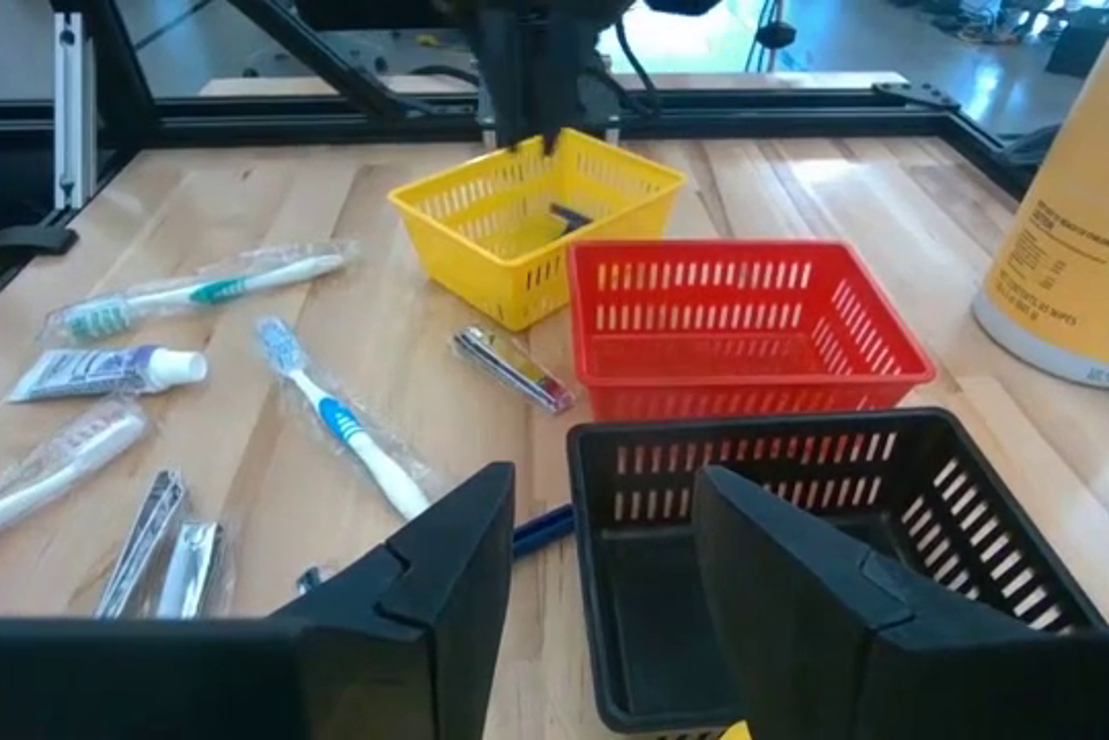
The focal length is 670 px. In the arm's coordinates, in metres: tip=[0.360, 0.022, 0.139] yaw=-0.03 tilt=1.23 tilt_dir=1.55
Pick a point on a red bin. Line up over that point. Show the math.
Red bin: pixel (736, 309)
Spot straight below the gripper: below the image
Offset right in the image ≈ 0.089 m
Offset up in the image ≈ 0.237 m
Image right, in the arm's axes = (cos(yaw), sin(yaw)) = (cos(-0.03), sin(-0.03)) = (1.000, -0.030)
Image up, in the arm's axes = (-sin(yaw), cos(yaw)) = (0.030, 1.000)
Move = offset right × image right + offset up × image up = 0.089 × (1.000, -0.030) + 0.237 × (0.030, 1.000) = (0.096, 0.234) m
New position = tip + move = (0.360, 0.022) + (0.096, 0.234) = (0.456, 0.256) m
Distance to move = √(0.096² + 0.234²) = 0.253 m
Lined up already (within 0.02 m)? 0.253 ≥ 0.02, so no
